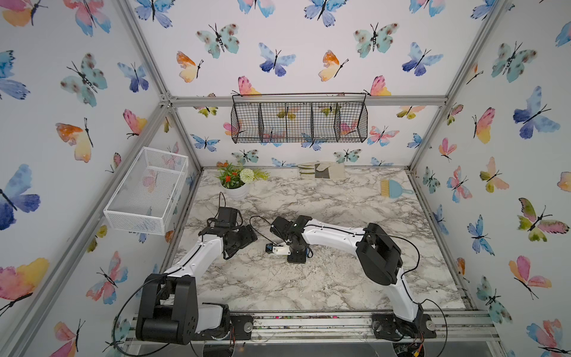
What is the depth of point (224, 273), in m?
0.88
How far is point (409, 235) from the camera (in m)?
0.98
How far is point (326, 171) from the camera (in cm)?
121.7
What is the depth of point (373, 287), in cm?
84.2
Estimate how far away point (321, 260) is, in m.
0.91
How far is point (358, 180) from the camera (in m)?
1.19
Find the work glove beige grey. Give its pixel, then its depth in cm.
(331, 170), 122.5 cm
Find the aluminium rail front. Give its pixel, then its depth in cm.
(358, 325), 76.6 cm
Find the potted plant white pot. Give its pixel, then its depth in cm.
(241, 192), 104.7 cm
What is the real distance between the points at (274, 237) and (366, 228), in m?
0.51
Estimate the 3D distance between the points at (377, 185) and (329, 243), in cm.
67.5
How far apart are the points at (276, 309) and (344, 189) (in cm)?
63.4
